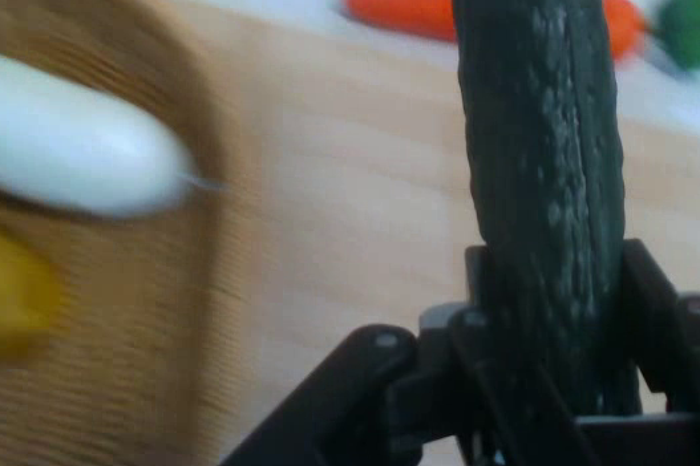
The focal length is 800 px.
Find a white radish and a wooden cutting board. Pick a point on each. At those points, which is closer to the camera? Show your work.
White radish: pixel (69, 146), depth ≈ 36.7 cm
Wooden cutting board: pixel (359, 126), depth ≈ 44.1 cm
Comparison: 36.7 < 44.1
Closer to the camera: white radish
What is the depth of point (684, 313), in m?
0.132
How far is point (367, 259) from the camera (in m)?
0.419
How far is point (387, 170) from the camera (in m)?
0.434
